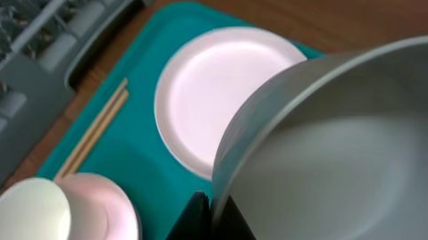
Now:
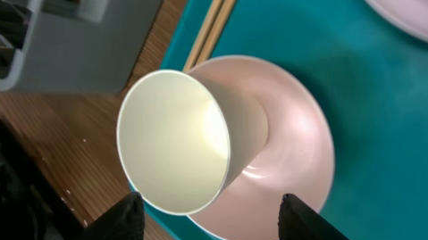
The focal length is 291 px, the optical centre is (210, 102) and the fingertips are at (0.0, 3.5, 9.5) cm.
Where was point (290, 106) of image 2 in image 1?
[125, 214]
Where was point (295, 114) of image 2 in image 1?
[127, 221]
